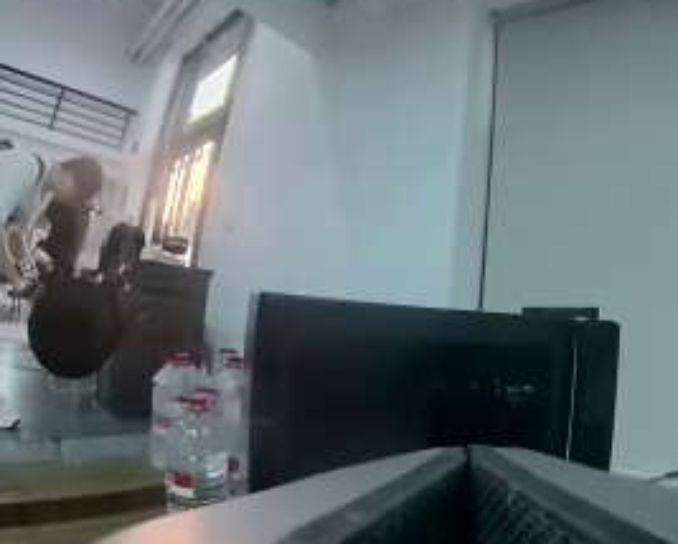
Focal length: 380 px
Input: Which one is closer to the lens, pixel 592,435 or pixel 384,265, in this image?
Output: Pixel 592,435.
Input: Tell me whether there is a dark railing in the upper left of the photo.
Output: Yes, there is a dark railing in the upper left.
Input: The point at pixel 415,380 is how far from the camera?
Output: 0.40 m.
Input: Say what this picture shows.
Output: It shows a tilted indoor view of a room with large bottles beside a dark boxy object and a person leaning over in the background.
Input: How far back from pixel 605,143 is pixel 547,148 along the optical axis?
Output: 0.21 m.
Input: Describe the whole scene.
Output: A dark, box-like object stands in the middle of a pale-walled room, with clear plastic bottles with red caps to its left. Further back on the left, a person bends forward near a dark rounded chair back and a dark cabinet, beside a tall bright window. Grey and black parts, probably of the gripper, fill the bottom edge of the view.
